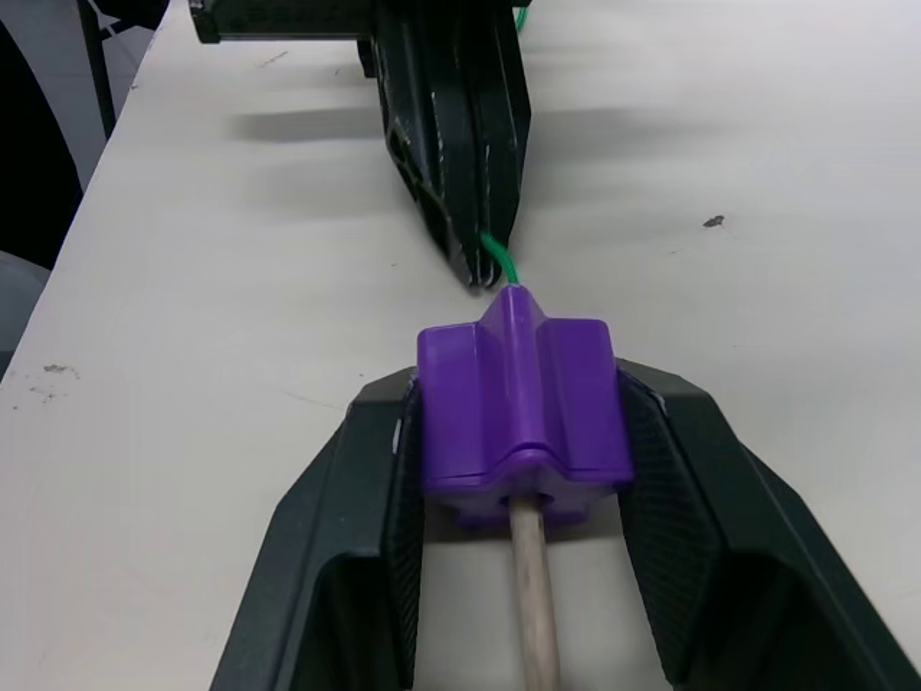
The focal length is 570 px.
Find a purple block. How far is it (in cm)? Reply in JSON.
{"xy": [523, 416], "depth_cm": 7.4}
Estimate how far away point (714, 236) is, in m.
0.14
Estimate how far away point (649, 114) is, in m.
0.17
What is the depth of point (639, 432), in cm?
7.8
